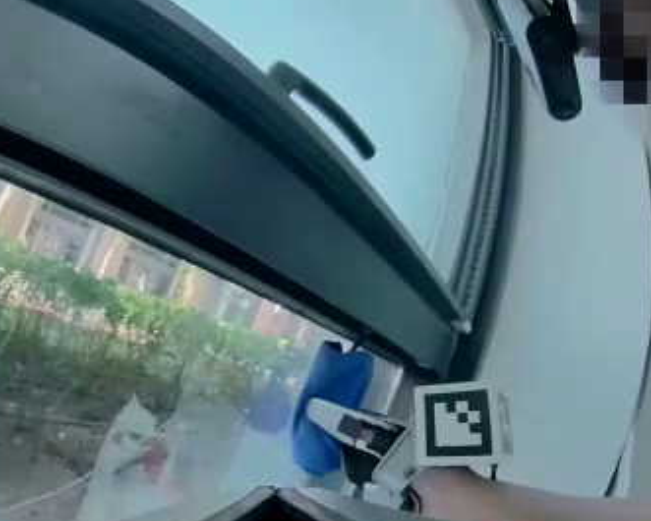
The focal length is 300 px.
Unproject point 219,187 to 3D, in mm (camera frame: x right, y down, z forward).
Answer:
(-60, -44, 169)

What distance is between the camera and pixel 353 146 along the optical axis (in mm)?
302

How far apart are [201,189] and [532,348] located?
52.5 cm

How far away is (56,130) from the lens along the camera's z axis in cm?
10.5

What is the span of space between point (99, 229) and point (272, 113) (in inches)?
6.16

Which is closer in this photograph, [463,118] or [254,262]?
[254,262]

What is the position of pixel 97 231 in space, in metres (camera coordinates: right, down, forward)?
(-0.175, -0.033, 0.197)

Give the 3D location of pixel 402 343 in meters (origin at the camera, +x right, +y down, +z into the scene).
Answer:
(0.092, 0.093, 0.342)

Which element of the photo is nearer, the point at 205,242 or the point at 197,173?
the point at 197,173

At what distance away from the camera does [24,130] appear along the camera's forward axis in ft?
0.31

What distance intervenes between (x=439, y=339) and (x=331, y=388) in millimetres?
218

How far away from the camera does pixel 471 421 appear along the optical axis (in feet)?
0.65

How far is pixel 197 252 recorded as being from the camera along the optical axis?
0.22 meters

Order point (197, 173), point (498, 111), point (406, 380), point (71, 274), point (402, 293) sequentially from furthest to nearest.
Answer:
point (498, 111) > point (406, 380) > point (402, 293) > point (71, 274) > point (197, 173)

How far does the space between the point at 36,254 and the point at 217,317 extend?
0.18 meters

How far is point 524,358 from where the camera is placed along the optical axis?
441mm

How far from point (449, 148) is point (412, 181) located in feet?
0.52

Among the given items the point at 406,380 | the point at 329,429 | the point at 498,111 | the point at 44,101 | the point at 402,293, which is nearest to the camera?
the point at 44,101

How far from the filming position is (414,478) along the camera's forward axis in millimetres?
197

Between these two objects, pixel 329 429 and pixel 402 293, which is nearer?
pixel 329 429

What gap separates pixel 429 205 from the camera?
1.566ft

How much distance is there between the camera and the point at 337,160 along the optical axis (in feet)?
0.69

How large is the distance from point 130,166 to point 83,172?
2.5 centimetres
